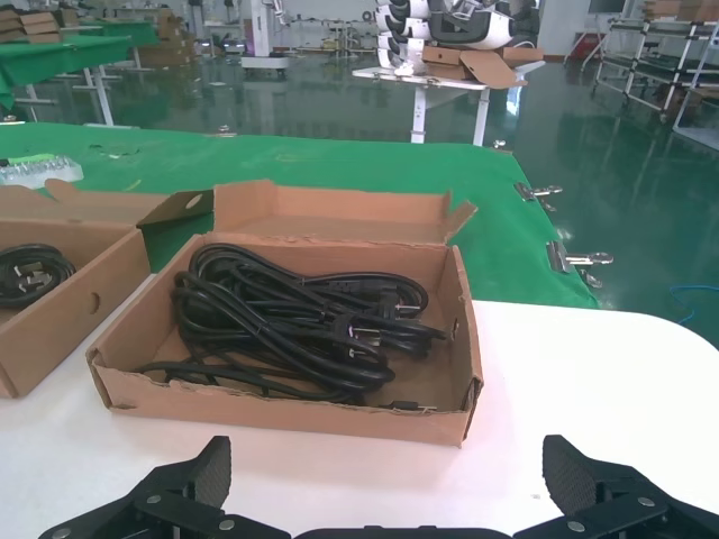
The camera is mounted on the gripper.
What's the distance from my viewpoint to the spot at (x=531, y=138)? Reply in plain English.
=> About 3.30 metres from the camera.
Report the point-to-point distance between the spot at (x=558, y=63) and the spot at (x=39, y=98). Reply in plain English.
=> Estimated: 5.85 metres.
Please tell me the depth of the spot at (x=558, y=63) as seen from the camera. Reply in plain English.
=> That's 5.66 metres.
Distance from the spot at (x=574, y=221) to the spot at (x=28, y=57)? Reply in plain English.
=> Looks like 2.98 metres.
